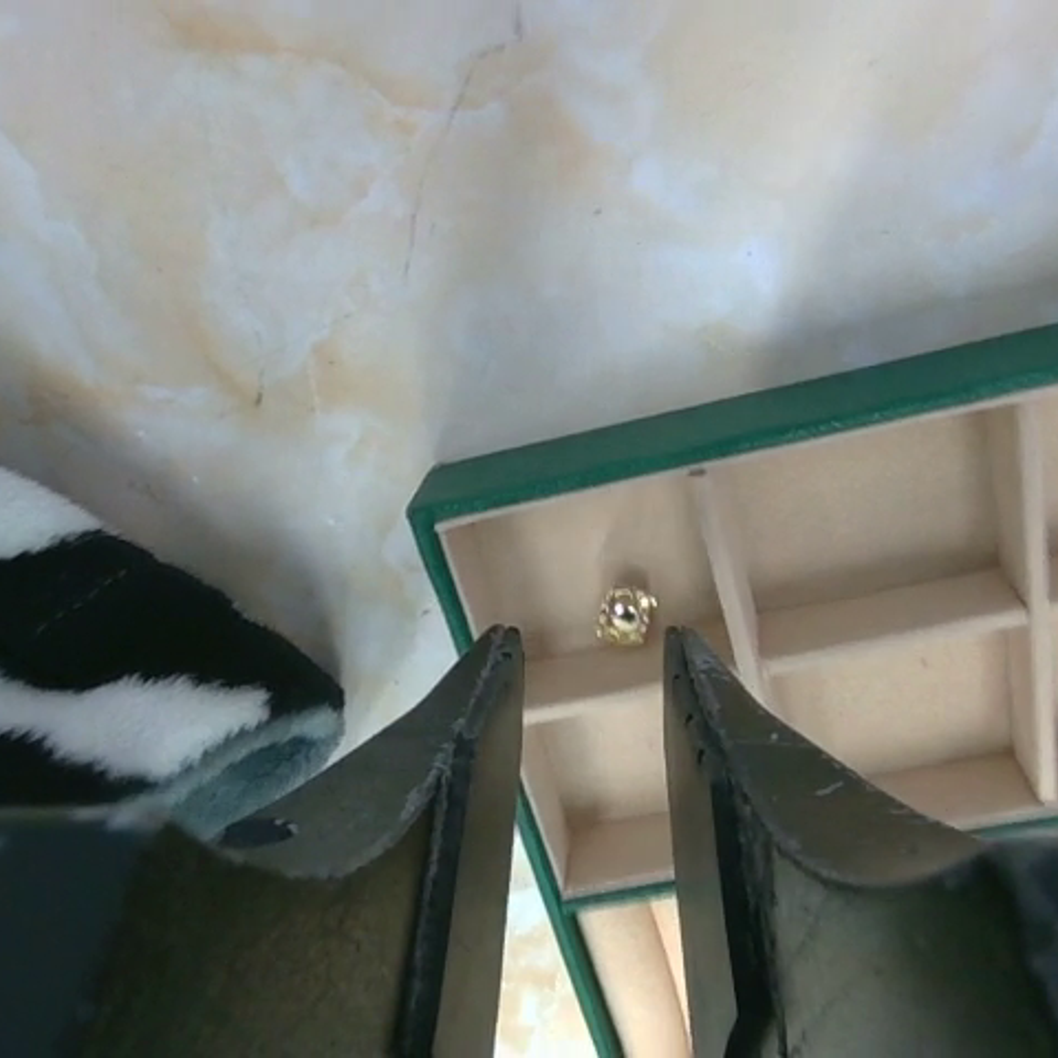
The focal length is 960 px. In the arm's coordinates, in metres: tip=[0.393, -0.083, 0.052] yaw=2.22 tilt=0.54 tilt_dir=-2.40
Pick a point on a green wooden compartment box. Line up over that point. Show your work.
Green wooden compartment box: at (999, 541)
Where the gripper would land: (602, 566)
Error right in the image ≈ 0.073 m
Error up in the image ≈ 0.009 m
Image right, in the arm's axes = (cos(yaw), sin(yaw)) = (cos(2.22), sin(2.22)) = (-0.605, 0.797)
Image up, in the arm's axes = (-sin(yaw), cos(yaw)) = (-0.797, -0.605)
Move = error right · image right + error up · image up = 0.073 · (-0.605, 0.797) + 0.009 · (-0.797, -0.605) = (-0.051, 0.053) m
Goal = tip + move = (0.393, -0.083) + (-0.051, 0.053) = (0.342, -0.030) m
Length of the move = √((-0.051)² + 0.053²) = 0.074 m
Lined up already (within 0.02 m)? 0.074 ≥ 0.02, so no
